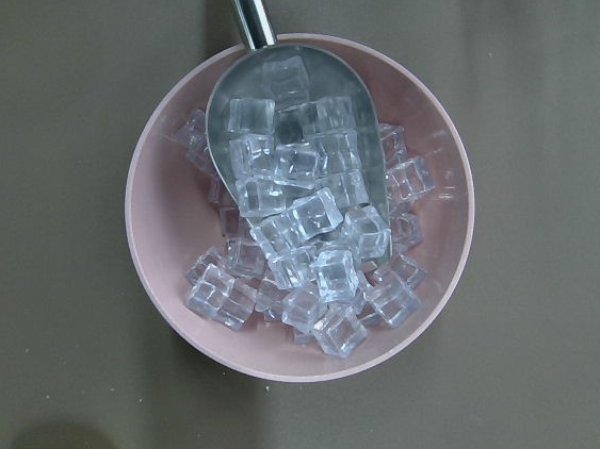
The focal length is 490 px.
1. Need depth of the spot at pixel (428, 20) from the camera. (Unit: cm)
37.8 cm, roughly.
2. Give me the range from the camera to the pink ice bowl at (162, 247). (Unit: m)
The camera is 0.306 m from the pink ice bowl at (162, 247).
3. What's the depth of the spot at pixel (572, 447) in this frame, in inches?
Maybe 14.4 in.
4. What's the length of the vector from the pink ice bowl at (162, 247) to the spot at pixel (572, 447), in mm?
~332 mm
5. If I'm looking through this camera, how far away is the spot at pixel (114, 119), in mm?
Looks like 378 mm.
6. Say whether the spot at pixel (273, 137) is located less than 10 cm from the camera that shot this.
no
